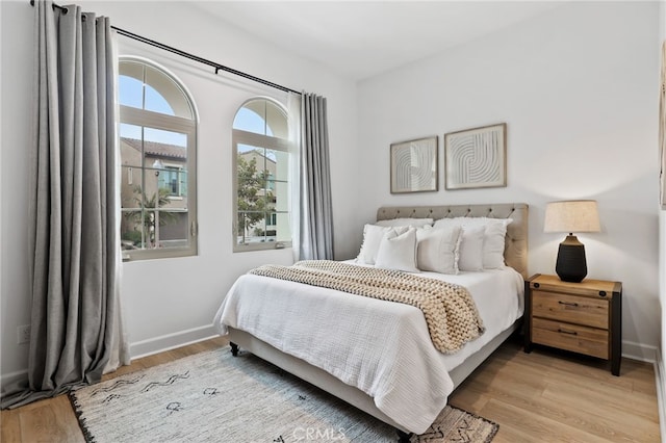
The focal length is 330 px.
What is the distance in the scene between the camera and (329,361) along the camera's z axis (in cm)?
180

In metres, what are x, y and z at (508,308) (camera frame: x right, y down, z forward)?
(1.33, 0.66, 2.51)

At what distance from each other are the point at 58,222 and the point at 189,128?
4.15ft

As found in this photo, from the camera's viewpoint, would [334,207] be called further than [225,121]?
Yes

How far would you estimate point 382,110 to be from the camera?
13.7 ft

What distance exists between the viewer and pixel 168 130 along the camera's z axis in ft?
9.18

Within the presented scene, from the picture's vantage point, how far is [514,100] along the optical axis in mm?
3117

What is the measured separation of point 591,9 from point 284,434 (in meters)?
3.81

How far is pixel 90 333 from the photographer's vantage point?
2.21 metres

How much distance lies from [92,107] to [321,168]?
2.17m

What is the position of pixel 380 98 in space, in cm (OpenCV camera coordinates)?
(60, -156, 419)

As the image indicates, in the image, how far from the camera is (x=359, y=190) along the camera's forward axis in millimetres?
4441

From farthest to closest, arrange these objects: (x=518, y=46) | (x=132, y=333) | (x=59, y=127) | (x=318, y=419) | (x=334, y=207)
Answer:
(x=334, y=207), (x=518, y=46), (x=132, y=333), (x=59, y=127), (x=318, y=419)

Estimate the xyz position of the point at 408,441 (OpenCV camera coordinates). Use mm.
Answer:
(355, 1035, 1562)

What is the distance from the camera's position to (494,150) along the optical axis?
3.22 metres

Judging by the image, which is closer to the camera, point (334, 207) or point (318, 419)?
point (318, 419)

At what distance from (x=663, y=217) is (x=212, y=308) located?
11.3 ft

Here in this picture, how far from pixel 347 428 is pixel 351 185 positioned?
10.1ft

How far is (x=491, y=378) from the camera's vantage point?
2.24 m

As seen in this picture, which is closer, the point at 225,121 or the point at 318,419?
the point at 318,419

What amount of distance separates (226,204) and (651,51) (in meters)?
3.63

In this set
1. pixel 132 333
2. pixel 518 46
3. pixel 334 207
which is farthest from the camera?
pixel 334 207

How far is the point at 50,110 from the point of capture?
6.80 ft
